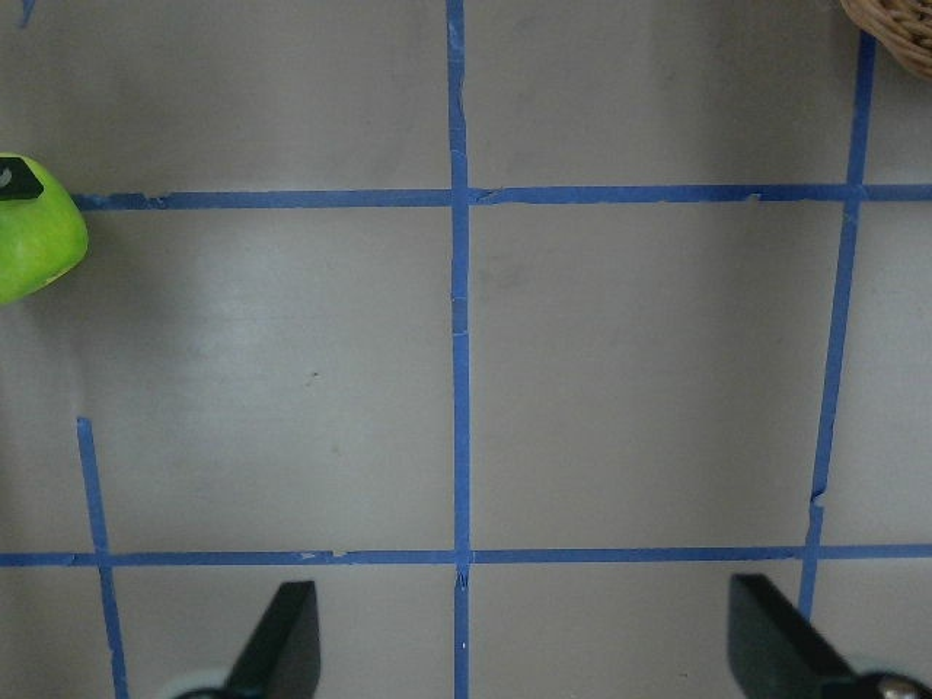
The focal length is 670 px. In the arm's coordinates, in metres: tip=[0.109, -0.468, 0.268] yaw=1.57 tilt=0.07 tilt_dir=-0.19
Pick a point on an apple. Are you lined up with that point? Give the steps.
Apple: at (44, 232)
Going straight down, the gripper lands at: (494, 372)
Gap right in the image ≈ -0.240 m
Gap up in the image ≈ 0.092 m
Image right, in the arm's axes = (cos(yaw), sin(yaw)) = (cos(1.57), sin(1.57)) = (0.001, 1.000)
Image up, in the arm's axes = (-sin(yaw), cos(yaw)) = (-1.000, 0.001)
Move = gap right · image right + gap up · image up = -0.240 · (0.001, 1.000) + 0.092 · (-1.000, 0.001) = (-0.092, -0.240) m
Goal = tip + move = (0.109, -0.468) + (-0.092, -0.240) = (0.017, -0.708) m
Distance to move = √((-0.092)² + (-0.240)²) = 0.257 m
Lined up (within 0.02 m)? 0.257 ≥ 0.02, so no
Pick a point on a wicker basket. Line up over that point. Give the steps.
Wicker basket: at (881, 22)
Going straight down, the gripper lands at: (494, 372)
Gap right in the image ≈ 0.184 m
Gap up in the image ≈ 0.183 m
Image right, in the arm's axes = (cos(yaw), sin(yaw)) = (cos(1.57), sin(1.57)) = (0.001, 1.000)
Image up, in the arm's axes = (-sin(yaw), cos(yaw)) = (-1.000, 0.001)
Move = gap right · image right + gap up · image up = 0.184 · (0.001, 1.000) + 0.183 · (-1.000, 0.001) = (-0.183, 0.184) m
Goal = tip + move = (0.109, -0.468) + (-0.183, 0.184) = (-0.074, -0.284) m
Distance to move = √((-0.183)² + 0.184²) = 0.260 m
Lined up before the move (within 0.02 m)? 0.260 ≥ 0.02, so no
